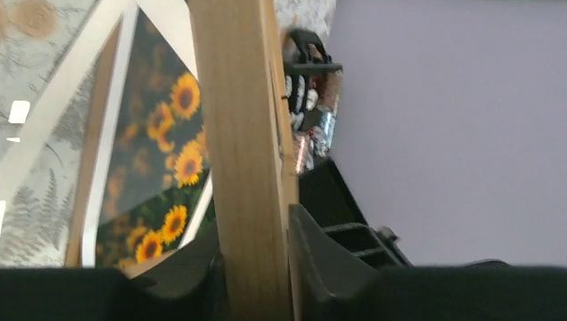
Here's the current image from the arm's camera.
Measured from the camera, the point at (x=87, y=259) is 37.2 cm away.
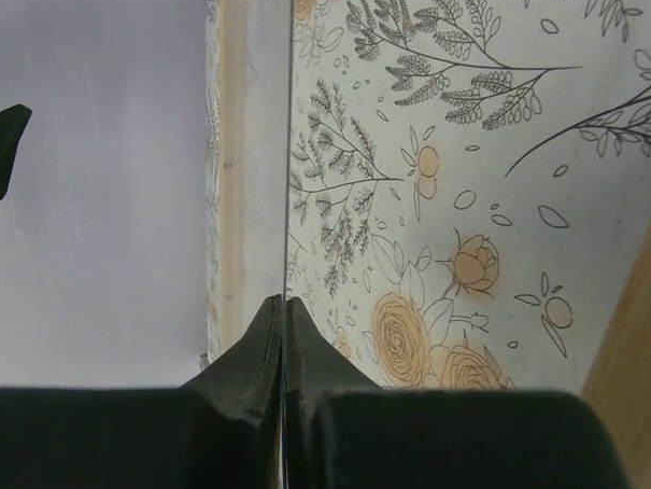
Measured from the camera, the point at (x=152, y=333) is 64.5 cm away.
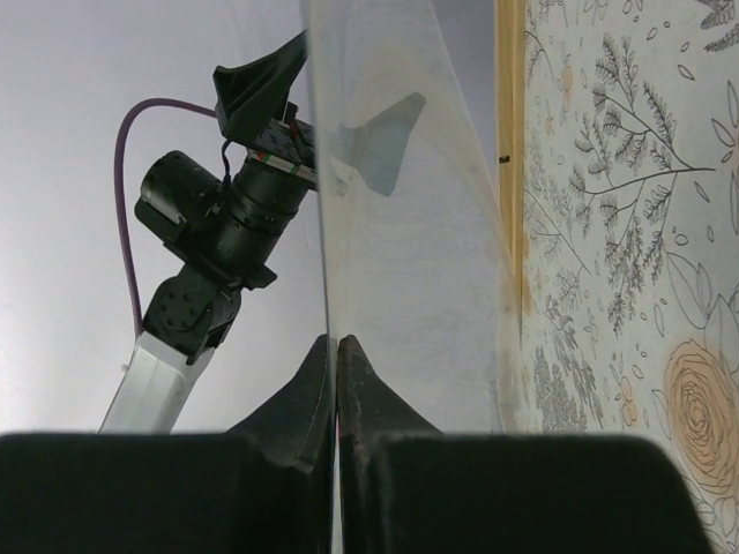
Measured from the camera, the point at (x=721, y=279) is 12.1 cm away.
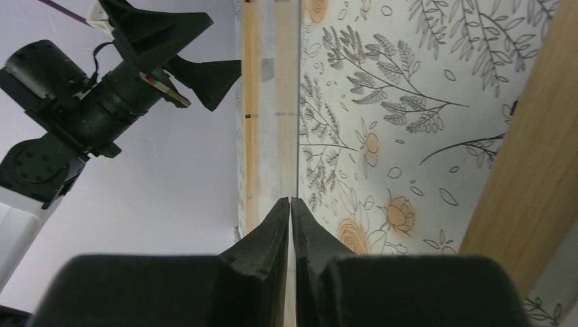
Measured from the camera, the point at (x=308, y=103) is 22.1 cm away.
